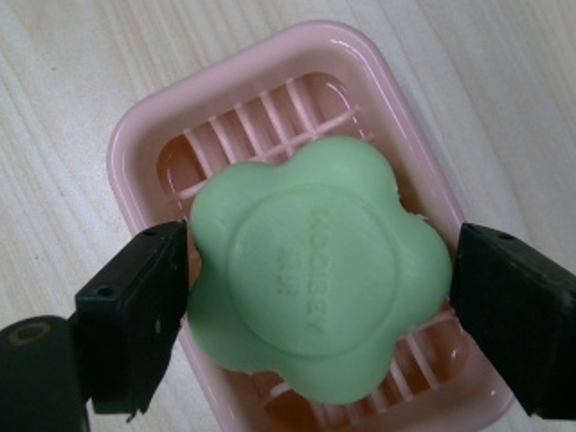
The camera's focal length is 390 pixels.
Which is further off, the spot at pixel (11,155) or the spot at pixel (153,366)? the spot at pixel (11,155)
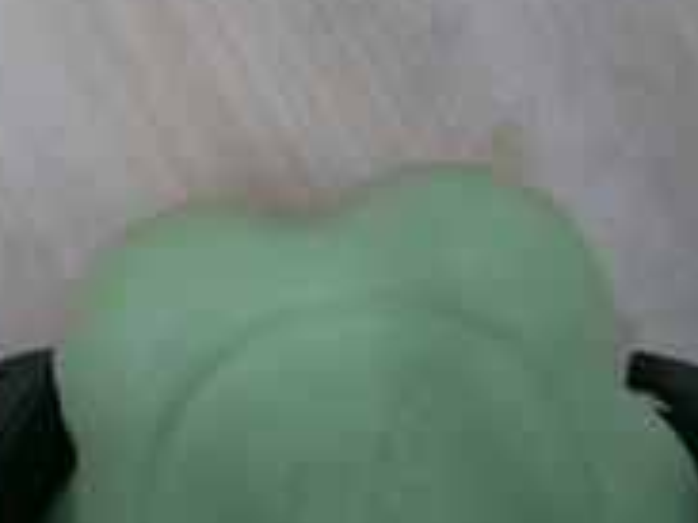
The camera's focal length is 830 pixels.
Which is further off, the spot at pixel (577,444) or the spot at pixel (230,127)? the spot at pixel (230,127)
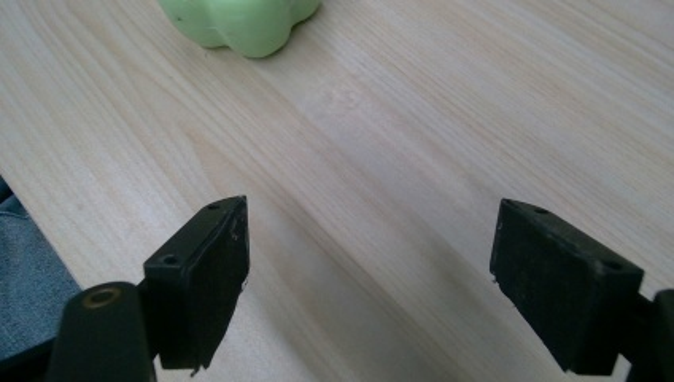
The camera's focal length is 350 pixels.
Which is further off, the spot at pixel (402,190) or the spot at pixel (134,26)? the spot at pixel (134,26)
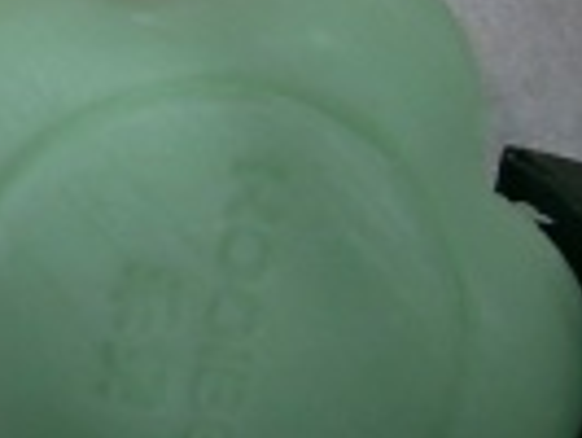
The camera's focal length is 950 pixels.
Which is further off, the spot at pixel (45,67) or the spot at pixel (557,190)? the spot at pixel (557,190)
